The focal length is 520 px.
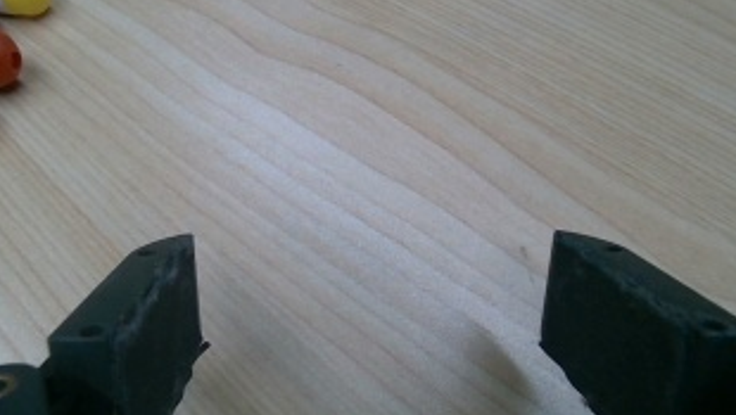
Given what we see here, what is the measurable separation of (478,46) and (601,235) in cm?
7.0

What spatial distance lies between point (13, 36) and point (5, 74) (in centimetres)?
2.6

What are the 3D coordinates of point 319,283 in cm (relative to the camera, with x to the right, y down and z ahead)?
(-1.1, 1.8, 11.9)

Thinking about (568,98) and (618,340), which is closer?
(618,340)

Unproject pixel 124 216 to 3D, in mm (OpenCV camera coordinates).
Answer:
(-60, 2, 123)

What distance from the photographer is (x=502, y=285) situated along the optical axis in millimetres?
123

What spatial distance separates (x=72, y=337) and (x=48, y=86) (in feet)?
0.374

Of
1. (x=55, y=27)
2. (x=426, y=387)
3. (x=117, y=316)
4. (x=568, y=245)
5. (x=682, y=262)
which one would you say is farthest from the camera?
(x=55, y=27)

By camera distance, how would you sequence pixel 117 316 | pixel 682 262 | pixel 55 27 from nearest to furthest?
pixel 117 316, pixel 682 262, pixel 55 27

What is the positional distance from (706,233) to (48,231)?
16.3 cm

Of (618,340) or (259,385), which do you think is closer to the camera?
(618,340)

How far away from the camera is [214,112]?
0.469ft

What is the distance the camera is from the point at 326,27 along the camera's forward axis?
0.165 m

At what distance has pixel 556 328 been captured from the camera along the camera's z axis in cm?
9.6

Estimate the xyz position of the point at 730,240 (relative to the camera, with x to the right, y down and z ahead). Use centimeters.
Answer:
(9.0, 0.8, 13.6)

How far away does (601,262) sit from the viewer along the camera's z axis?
0.081m

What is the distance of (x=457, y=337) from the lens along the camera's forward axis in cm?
11.5

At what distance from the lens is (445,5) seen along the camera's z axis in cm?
17.5

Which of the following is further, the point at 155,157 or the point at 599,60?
the point at 599,60

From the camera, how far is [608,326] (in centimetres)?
7.8

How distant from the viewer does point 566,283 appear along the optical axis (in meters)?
0.088

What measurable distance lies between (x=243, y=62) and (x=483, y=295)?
0.315ft

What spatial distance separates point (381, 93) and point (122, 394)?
0.113 metres
